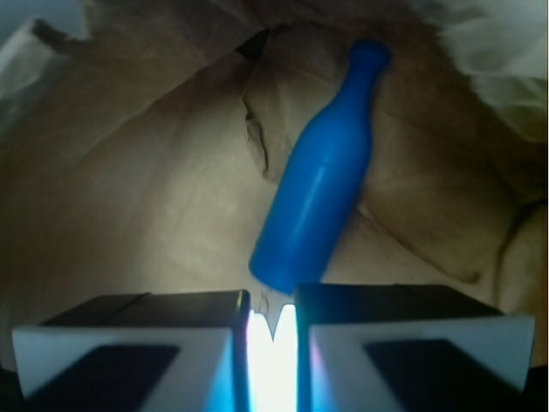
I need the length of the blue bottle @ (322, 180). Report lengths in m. 0.109 m
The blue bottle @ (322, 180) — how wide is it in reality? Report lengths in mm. 31 mm
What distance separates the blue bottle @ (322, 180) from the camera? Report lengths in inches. 4.3 in
